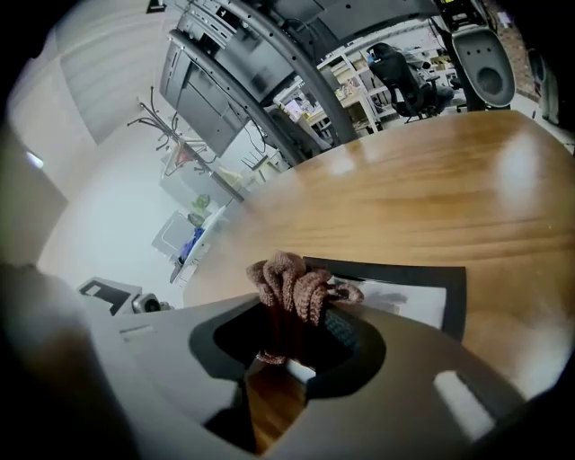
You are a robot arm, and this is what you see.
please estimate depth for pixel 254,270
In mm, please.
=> About 99 millimeters.
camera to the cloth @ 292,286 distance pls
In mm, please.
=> About 85 millimeters.
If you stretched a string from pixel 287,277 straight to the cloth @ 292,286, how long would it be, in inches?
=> About 0.3 inches.
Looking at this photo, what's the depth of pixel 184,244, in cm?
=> About 84.5 centimeters.
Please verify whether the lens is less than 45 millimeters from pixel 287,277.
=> Nope.
